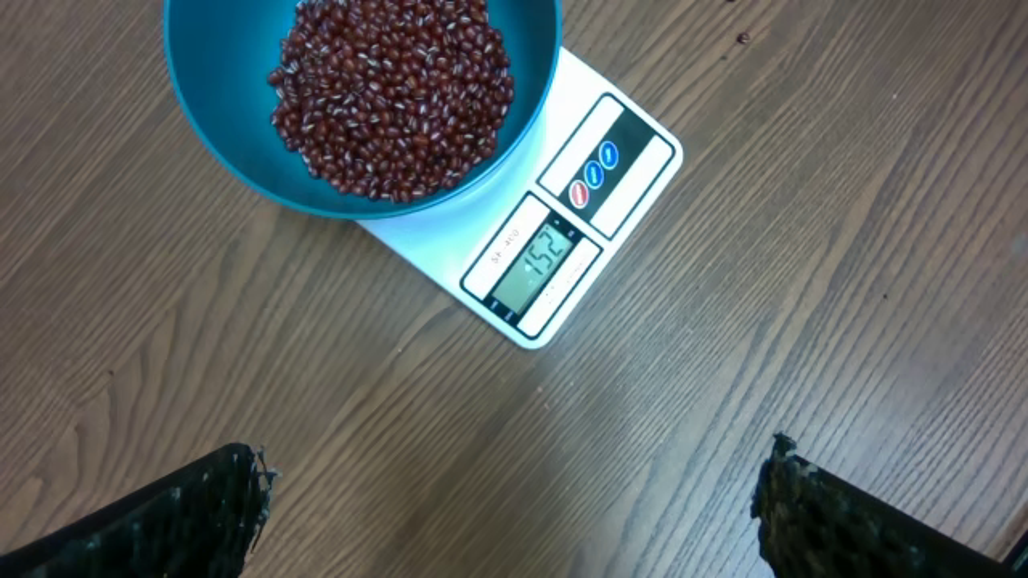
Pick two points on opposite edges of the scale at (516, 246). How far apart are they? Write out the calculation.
True size ≈ 15.2 cm
Edges: (448, 290), (608, 81)
Apparent size = √((608 - 448)² + (290 - 81)²) = 263 px
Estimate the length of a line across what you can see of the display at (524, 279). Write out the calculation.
True size ≈ 5.2 cm
Edges: (505, 305), (559, 234)
Apparent size = √((559 - 505)² + (305 - 234)²) = 89 px
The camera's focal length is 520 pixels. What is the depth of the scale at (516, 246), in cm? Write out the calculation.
Depth = focal length × true size / apparent size = 520 × 15.2 / 263 = 30.1 cm
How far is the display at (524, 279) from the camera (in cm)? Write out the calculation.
Depth = focal length × true size / apparent size = 520 × 5.2 / 89 = 30.4 cm
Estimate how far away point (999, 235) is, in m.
0.321
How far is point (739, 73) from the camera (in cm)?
32.3
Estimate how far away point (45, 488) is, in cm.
31.0
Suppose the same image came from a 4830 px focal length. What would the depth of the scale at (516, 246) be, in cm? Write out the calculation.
Depth = focal length × true size / apparent size = 4830 × 15.2 / 263 = 279.1 cm
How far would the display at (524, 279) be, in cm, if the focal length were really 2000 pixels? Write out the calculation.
Depth = focal length × true size / apparent size = 2000 × 5.2 / 89 = 116.9 cm
